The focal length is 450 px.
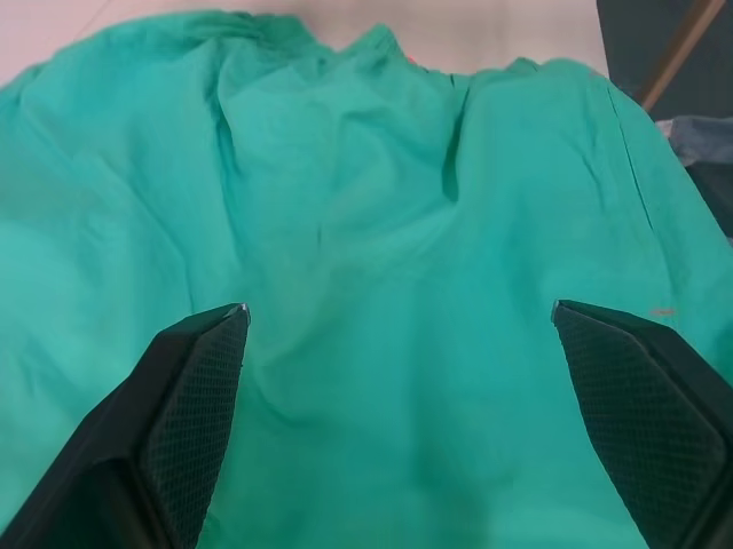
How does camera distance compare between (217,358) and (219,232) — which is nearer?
(217,358)

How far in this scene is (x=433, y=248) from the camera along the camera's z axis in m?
0.198

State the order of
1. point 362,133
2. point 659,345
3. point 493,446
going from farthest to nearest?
point 362,133 > point 493,446 > point 659,345

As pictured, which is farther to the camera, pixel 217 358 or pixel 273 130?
pixel 273 130

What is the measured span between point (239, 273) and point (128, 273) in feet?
0.162

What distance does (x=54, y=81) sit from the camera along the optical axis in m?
0.263

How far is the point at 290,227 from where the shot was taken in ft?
0.700

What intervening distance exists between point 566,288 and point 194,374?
160 millimetres

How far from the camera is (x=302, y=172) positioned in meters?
0.225

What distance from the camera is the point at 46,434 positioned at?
16.6 centimetres

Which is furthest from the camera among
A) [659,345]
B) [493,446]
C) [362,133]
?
[362,133]

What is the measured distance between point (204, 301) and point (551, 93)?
0.204 metres

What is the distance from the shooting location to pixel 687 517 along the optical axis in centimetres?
6.3

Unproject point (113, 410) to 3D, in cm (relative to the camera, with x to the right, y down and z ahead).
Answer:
(-3.6, 1.9, 6.3)

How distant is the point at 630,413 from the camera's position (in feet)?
0.243

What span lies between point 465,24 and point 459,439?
292 mm

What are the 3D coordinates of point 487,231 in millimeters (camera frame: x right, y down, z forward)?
(54, -20, 203)

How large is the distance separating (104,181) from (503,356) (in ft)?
0.693

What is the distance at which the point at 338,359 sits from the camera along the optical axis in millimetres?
175

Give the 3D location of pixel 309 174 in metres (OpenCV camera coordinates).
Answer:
(-0.028, -0.051, 0.225)

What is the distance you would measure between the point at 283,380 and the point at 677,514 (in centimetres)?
13.2

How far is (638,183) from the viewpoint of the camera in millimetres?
207
